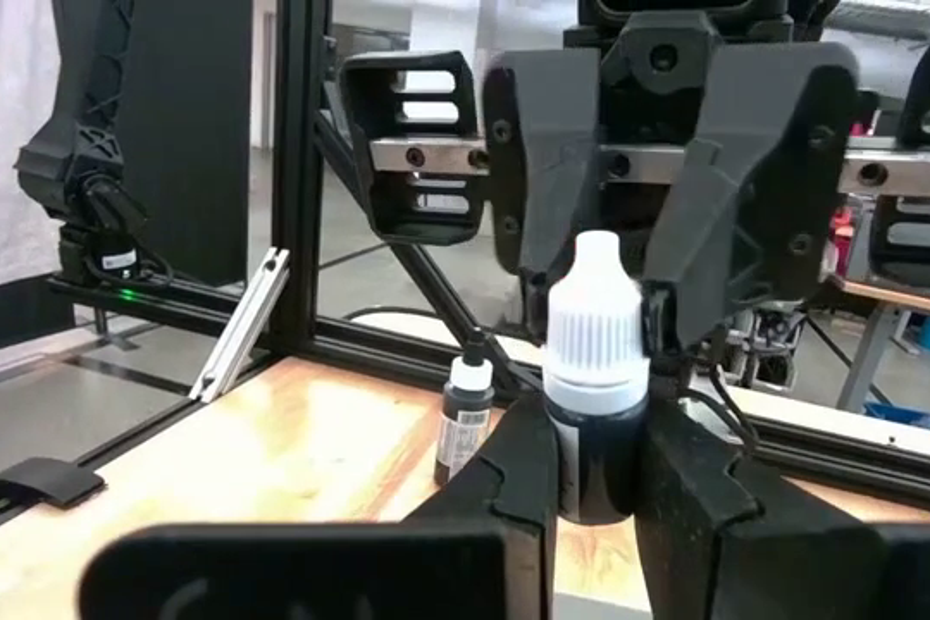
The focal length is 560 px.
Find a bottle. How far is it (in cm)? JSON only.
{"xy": [469, 393], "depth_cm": 37.3}
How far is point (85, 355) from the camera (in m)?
2.032
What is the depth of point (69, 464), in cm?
34.5
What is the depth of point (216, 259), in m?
2.809
